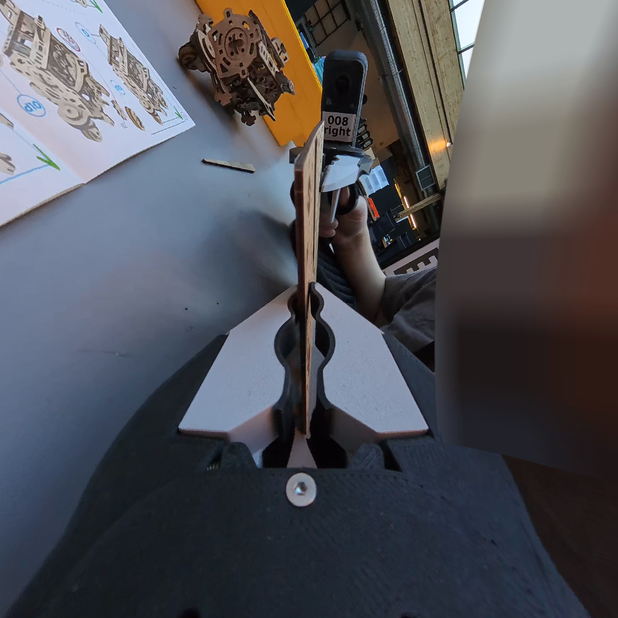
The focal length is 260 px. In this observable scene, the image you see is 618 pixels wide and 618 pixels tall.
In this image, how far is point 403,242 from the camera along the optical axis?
2.66m

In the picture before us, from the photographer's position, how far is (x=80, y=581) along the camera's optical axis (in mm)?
40

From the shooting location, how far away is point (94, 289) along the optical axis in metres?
0.10

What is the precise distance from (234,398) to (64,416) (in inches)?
2.32

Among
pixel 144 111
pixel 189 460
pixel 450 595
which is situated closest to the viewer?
pixel 450 595

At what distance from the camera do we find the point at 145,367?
0.11 meters

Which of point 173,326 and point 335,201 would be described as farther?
point 335,201

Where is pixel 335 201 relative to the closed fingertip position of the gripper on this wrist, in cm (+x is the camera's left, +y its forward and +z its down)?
(-2.7, 10.1, -9.2)

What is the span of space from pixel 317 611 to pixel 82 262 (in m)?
0.13

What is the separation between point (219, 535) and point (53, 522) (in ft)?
0.22

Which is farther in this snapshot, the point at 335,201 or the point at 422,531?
the point at 335,201

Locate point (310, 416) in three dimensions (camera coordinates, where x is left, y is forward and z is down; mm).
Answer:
(-1, 211, 88)

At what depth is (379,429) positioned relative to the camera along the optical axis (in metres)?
0.06

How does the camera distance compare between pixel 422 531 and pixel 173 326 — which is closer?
pixel 422 531

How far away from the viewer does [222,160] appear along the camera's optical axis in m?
0.25

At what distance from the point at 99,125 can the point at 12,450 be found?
146 millimetres

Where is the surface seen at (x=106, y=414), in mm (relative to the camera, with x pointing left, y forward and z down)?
(72, 93, 38)

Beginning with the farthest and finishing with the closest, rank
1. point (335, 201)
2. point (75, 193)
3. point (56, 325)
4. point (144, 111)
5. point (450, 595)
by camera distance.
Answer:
1. point (335, 201)
2. point (144, 111)
3. point (75, 193)
4. point (56, 325)
5. point (450, 595)

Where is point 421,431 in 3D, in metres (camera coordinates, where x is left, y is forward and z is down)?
(-0.028, 0.064, 0.030)

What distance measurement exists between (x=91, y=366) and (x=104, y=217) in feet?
0.23

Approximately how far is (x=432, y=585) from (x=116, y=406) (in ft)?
0.35

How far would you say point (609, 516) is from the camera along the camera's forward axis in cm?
20.3

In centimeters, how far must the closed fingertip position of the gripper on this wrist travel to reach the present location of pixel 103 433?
11.1

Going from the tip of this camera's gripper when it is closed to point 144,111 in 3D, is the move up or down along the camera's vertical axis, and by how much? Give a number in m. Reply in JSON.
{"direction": "up", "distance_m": 0.115}

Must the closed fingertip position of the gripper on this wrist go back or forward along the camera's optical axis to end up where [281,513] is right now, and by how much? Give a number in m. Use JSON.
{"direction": "back", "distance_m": 0.106}

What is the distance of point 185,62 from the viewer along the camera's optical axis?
246 mm

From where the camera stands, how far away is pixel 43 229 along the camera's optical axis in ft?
0.32
